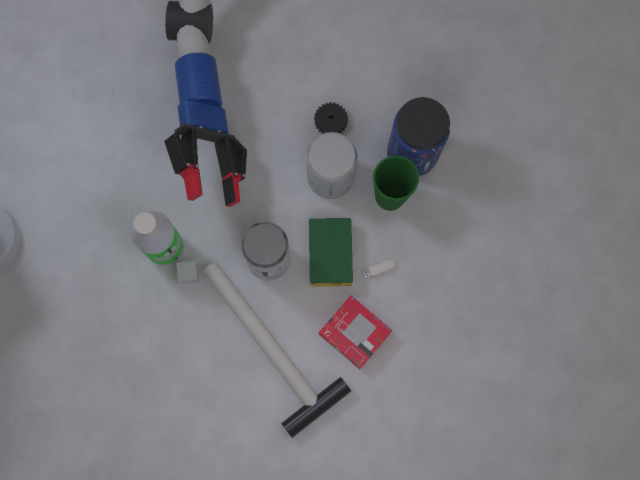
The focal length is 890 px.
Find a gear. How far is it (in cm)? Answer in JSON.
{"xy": [331, 113], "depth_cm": 140.0}
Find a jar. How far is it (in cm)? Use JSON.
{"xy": [420, 133], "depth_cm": 125.6}
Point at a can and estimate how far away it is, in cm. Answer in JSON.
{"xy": [266, 251], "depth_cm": 124.6}
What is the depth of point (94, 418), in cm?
131.8
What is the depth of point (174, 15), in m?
1.342
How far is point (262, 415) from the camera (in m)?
1.320
